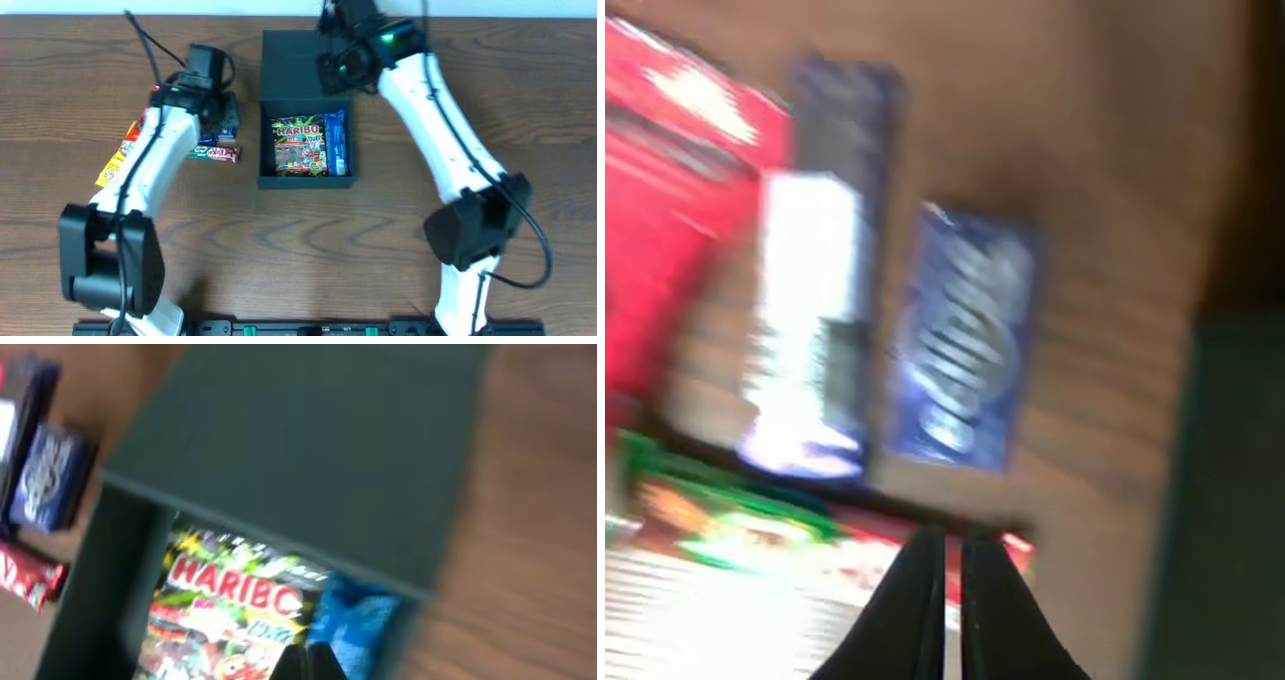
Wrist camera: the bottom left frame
Could you estimate how far the Haribo packet at (x=219, y=633) is from the camera?
=> 28.1 cm
From where this photo was taken, how far away is the blue packet at (x=356, y=619)?
=> 25.0 cm
Depth to pixel (x=201, y=512), please.
=> 22.9 cm
